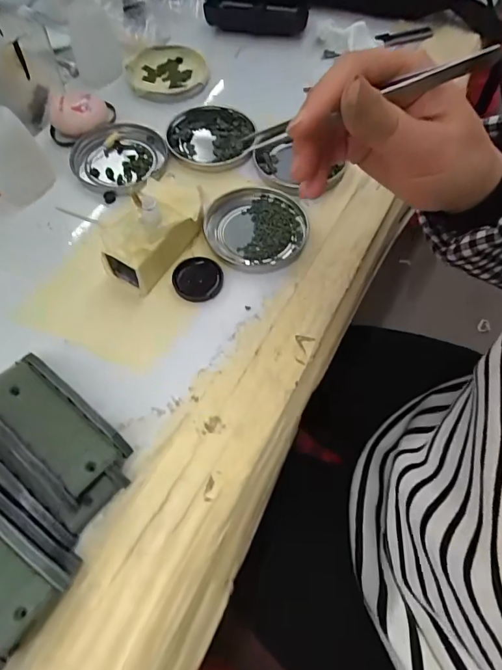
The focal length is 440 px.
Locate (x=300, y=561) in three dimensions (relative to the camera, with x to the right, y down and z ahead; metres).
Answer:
(0.057, 0.264, 0.509)

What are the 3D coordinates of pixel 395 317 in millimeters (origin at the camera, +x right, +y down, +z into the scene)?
(349, -43, 1054)

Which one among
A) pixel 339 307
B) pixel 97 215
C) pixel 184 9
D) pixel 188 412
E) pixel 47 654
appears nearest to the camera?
pixel 47 654

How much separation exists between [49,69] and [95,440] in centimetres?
33.0

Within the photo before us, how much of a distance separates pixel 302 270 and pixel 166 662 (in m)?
0.250

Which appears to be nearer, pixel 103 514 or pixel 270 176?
pixel 103 514

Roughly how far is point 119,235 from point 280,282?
0.117 meters

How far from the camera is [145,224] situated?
0.297 meters

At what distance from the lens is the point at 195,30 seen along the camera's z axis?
50.1 cm

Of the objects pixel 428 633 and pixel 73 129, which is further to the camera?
pixel 73 129

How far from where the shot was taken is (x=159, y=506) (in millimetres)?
241

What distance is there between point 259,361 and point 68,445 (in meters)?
0.124

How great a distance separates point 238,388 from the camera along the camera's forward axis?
0.923 ft

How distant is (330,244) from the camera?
13.29 inches

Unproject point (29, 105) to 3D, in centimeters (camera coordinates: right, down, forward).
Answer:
(-19.3, -20.0, 38.2)

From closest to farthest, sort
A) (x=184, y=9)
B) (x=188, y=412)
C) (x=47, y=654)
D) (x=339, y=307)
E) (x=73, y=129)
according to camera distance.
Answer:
(x=47, y=654), (x=188, y=412), (x=339, y=307), (x=73, y=129), (x=184, y=9)

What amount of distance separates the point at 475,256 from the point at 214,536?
232 millimetres

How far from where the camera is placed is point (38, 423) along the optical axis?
0.807 ft

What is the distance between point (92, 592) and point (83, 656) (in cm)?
2.6

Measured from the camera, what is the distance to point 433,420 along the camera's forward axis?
38.6 cm

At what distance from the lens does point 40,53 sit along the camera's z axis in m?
0.367

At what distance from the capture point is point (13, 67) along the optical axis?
0.350 m

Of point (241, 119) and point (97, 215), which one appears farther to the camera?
point (241, 119)
